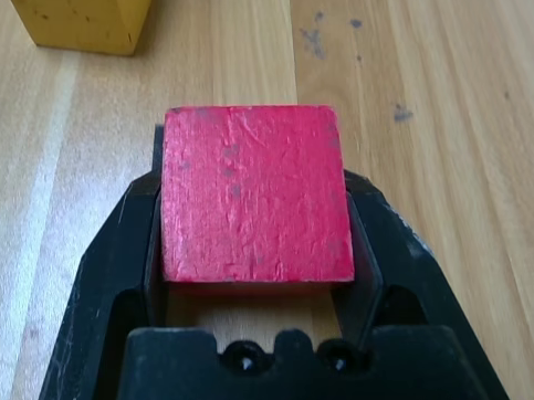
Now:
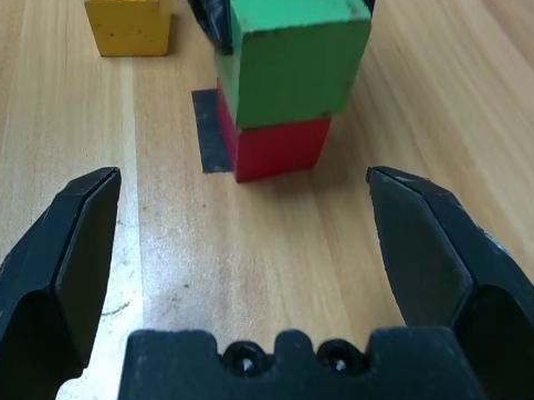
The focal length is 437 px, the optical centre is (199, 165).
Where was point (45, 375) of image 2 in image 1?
on the gripper
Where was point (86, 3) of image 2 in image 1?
out of view
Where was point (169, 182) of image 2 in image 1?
hidden
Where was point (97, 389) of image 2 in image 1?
out of view
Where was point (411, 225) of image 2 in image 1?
on the gripper
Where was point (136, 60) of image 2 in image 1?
[86, 58]
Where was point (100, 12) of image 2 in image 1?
out of view
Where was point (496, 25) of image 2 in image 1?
out of view
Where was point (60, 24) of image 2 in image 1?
out of view
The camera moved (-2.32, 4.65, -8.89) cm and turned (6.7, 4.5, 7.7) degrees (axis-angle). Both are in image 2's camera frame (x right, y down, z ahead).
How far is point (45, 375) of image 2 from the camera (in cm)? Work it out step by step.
In image 1: it moves with the camera, so can't triangulate
Depth ≈ 8.4 cm
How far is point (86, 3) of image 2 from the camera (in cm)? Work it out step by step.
In image 1: out of view, so can't triangulate
Depth ≈ 22.6 cm
